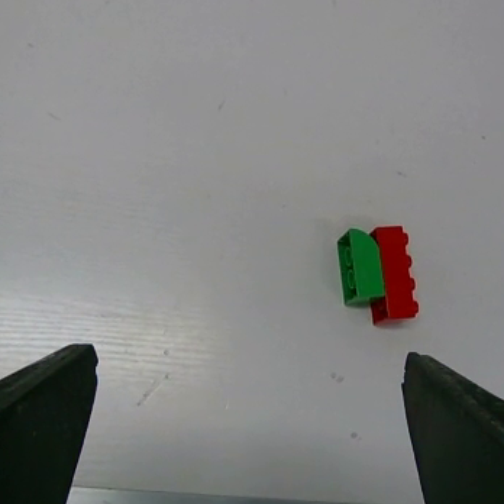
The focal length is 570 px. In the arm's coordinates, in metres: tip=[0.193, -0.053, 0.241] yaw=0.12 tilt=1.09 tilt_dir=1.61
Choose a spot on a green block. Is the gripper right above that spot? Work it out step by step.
Green block: pixel (361, 265)
Spot straight below the gripper: (201, 394)
Error right in the picture: about 0.099 m
Error up in the picture: about 0.084 m
Picture right, in the arm's axes = (cos(yaw), sin(yaw)) = (cos(0.12), sin(0.12)) = (0.993, 0.120)
Picture up, in the arm's axes = (-sin(yaw), cos(yaw)) = (-0.120, 0.993)
Move = error right * picture right + error up * picture up = 0.099 * (0.993, 0.120) + 0.084 * (-0.120, 0.993) = (0.088, 0.095) m
New position = tip + move = (0.193, -0.053) + (0.088, 0.095) = (0.281, 0.042) m
Length of the move = sqrt(0.088^2 + 0.095^2) = 0.129 m
Lined up (within 0.02 m)? 0.129 >= 0.02, so no
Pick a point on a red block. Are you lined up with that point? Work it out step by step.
Red block: pixel (400, 304)
Spot straight below the gripper: (201, 394)
Error right in the picture: about 0.126 m
Error up in the picture: about 0.058 m
Picture right, in the arm's axes = (cos(yaw), sin(yaw)) = (cos(0.12), sin(0.12)) = (0.993, 0.120)
Picture up, in the arm's axes = (-sin(yaw), cos(yaw)) = (-0.120, 0.993)
Move = error right * picture right + error up * picture up = 0.126 * (0.993, 0.120) + 0.058 * (-0.120, 0.993) = (0.118, 0.073) m
New position = tip + move = (0.193, -0.053) + (0.118, 0.073) = (0.311, 0.020) m
Length of the move = sqrt(0.118^2 + 0.073^2) = 0.139 m
Lined up (within 0.02 m)? 0.139 >= 0.02, so no
